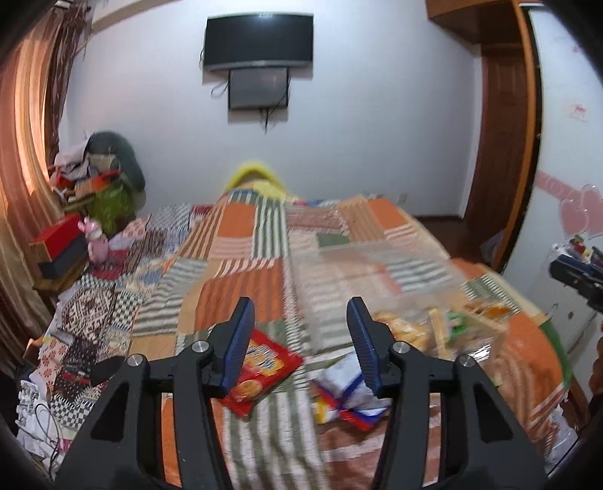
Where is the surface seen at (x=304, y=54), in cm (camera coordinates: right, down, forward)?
(1.5, -125.2, 116.0)

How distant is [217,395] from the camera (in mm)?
63

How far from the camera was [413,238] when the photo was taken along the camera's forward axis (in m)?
0.682

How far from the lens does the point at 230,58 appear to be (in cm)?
108.7

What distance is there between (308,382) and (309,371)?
0.054 ft

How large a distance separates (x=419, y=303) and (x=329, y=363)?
193 millimetres

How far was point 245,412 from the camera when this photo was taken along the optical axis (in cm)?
20.2

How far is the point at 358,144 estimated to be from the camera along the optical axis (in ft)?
5.297

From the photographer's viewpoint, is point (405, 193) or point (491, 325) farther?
point (405, 193)

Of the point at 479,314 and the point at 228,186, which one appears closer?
the point at 479,314

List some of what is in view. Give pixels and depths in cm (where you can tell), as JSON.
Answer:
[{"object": "pink toy", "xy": [96, 241]}, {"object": "red packet", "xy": [264, 362], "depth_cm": 26.4}, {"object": "television", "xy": [260, 38]}, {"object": "red box", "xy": [57, 238]}, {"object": "clear plastic box", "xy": [362, 271]}, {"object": "patchwork bedspread", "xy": [234, 241], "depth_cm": 66.9}]

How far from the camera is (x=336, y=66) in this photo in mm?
1284

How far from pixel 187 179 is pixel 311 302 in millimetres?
1520

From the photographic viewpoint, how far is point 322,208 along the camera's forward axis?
2.999ft

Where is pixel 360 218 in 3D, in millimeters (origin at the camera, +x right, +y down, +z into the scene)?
(207, -90, 806)

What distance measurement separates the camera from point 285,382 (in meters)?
0.255

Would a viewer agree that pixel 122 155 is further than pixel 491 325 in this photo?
Yes

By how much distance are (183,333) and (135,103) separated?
1.727m
